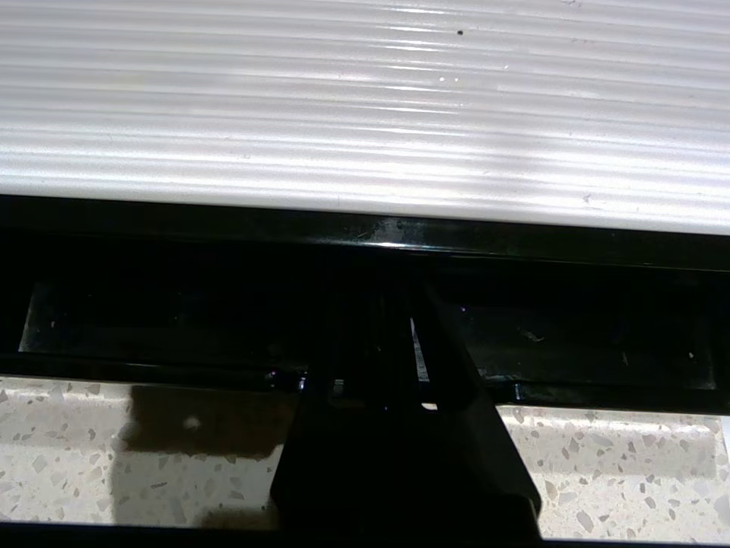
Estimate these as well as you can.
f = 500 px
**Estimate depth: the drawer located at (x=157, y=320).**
About 14.2 centimetres.

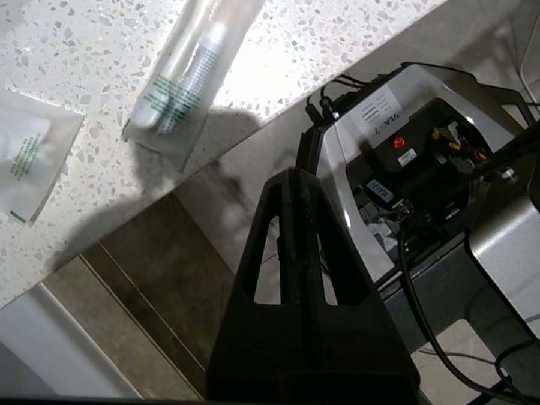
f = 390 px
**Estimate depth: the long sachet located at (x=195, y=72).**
About 19.6 centimetres.

